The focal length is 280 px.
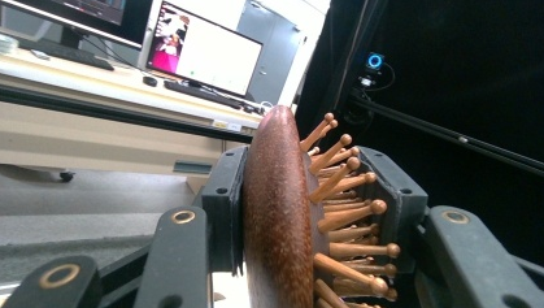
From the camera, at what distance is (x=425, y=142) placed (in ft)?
4.01

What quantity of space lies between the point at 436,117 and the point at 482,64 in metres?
0.25

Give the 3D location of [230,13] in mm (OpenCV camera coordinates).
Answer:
(-658, -2223, 4431)

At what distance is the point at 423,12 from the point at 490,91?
48.5 centimetres

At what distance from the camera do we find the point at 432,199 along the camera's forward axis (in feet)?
3.91

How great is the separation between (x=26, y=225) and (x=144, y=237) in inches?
19.35

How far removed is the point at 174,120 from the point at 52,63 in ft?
1.76

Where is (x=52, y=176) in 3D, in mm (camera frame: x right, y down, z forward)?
(-1267, 128, 1611)

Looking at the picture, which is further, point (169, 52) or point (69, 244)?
point (169, 52)

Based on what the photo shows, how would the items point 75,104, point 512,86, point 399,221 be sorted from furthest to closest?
point 512,86
point 75,104
point 399,221

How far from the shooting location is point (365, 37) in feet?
4.36

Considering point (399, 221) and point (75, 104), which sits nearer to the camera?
point (399, 221)

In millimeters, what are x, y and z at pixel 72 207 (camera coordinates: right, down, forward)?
(-1032, 275, 1441)

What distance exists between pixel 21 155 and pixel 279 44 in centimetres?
457.2

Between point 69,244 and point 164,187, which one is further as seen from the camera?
point 164,187

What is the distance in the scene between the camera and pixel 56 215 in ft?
4.44

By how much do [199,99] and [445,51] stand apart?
1.18 meters

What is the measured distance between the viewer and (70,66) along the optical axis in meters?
1.13

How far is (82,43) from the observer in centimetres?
161.3

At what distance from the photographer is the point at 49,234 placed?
123.8 cm

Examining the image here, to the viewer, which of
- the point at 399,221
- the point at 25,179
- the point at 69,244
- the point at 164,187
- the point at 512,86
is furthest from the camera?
the point at 164,187

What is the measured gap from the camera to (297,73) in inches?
211.80

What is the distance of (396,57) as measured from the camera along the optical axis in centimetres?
137.9
